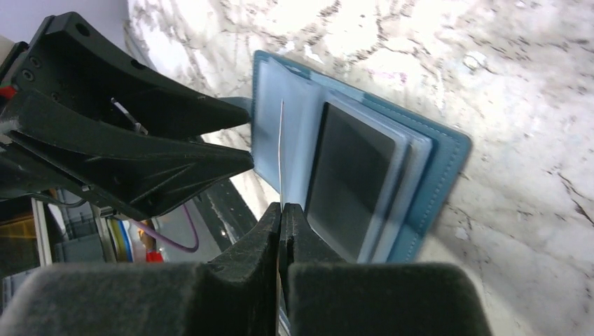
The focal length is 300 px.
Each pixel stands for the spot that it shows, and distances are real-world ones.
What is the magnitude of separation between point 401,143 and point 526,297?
79mm

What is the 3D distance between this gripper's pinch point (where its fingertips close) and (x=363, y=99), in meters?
0.069

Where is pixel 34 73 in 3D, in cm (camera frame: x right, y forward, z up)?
(-13.5, 15.3, 4.9)

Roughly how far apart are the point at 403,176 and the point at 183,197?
14.2 cm

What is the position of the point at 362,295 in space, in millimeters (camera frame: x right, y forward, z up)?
(7, 31, -13)

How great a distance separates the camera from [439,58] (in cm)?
12.6

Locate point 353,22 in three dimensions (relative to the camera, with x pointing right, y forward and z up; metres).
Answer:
(0.028, 0.156, 0.077)

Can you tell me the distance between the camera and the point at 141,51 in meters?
0.527

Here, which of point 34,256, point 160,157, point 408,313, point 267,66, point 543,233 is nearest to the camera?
point 408,313

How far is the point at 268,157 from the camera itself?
9.08 inches

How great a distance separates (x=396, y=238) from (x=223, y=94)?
220 mm

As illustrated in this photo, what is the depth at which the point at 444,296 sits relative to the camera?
31 millimetres

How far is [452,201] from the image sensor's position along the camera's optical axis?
0.446 feet

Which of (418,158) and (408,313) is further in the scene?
(418,158)

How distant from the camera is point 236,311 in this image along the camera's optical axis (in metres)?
0.047

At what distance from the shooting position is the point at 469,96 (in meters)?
0.120

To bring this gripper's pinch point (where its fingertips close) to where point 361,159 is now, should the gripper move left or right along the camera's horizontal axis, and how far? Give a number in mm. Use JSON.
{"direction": "right", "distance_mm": 39}

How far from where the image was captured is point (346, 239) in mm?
181

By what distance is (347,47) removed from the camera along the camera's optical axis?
0.163m

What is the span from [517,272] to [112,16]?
709 mm

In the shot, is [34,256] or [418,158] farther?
[34,256]

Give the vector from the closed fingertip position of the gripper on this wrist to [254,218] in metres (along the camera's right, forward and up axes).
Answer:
(-0.039, 0.160, -0.031)

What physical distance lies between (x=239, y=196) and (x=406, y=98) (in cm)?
22.6

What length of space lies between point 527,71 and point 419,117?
0.043 metres

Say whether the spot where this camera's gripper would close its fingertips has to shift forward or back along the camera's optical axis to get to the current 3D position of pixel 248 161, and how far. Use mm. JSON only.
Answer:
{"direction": "forward", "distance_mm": 49}

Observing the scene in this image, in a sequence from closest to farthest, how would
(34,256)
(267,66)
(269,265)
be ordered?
(269,265), (267,66), (34,256)
